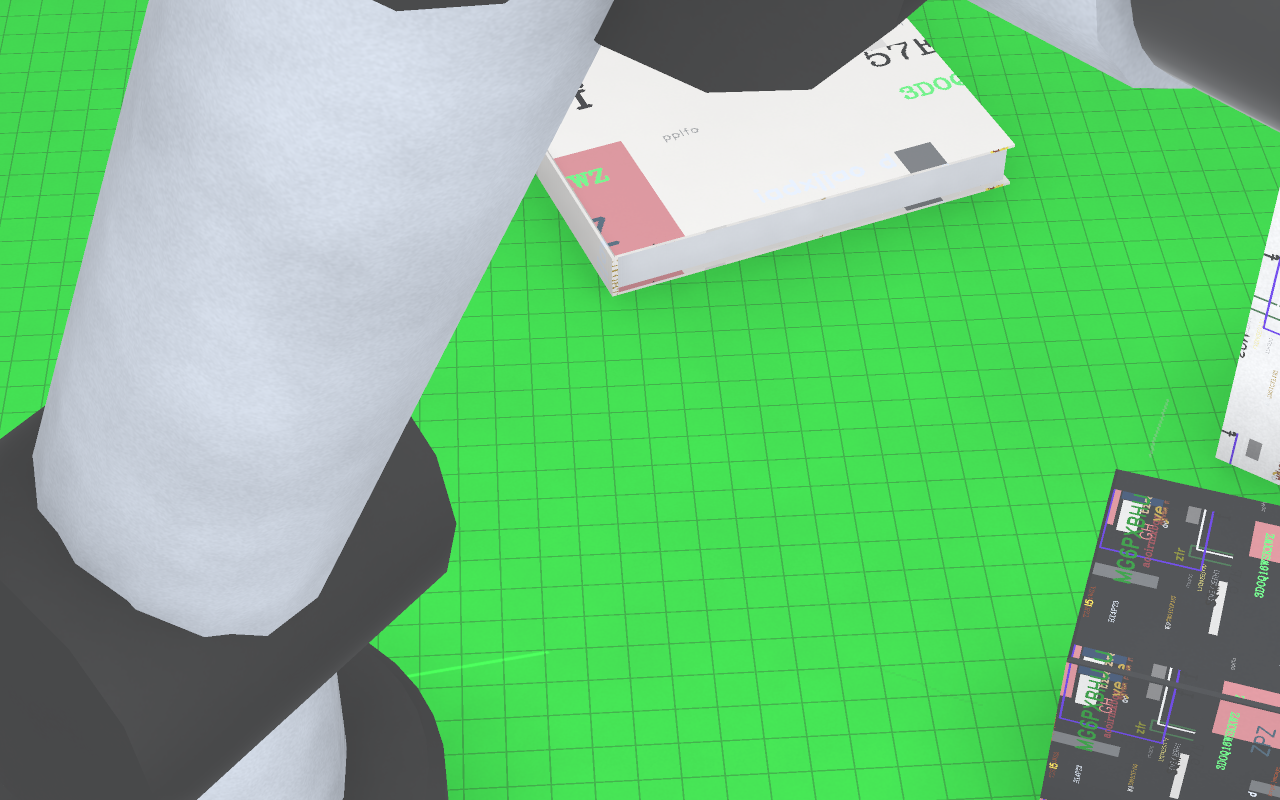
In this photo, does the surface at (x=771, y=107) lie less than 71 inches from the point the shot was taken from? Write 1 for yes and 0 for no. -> 1
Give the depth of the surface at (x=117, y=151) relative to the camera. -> Approximately 15.6 inches
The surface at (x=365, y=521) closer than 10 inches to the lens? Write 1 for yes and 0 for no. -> 0
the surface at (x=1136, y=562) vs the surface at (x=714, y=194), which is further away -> The surface at (x=714, y=194)
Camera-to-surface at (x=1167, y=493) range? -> Approximately 23.2 inches
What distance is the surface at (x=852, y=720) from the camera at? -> Approximately 25.1 inches
